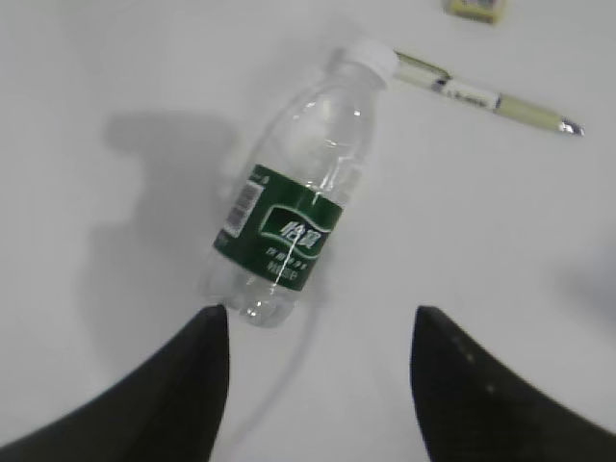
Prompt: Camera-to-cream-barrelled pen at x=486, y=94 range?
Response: ~11.7 in.

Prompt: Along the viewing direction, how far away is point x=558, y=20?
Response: ~11.9 in.

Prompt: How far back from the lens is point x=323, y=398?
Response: ~11.7 in.

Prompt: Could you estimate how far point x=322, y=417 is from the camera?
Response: ~11.6 in.

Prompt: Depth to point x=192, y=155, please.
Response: ~12.7 in.

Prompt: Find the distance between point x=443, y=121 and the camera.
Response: ~12.0 in.

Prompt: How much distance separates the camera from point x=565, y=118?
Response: ~11.6 in.

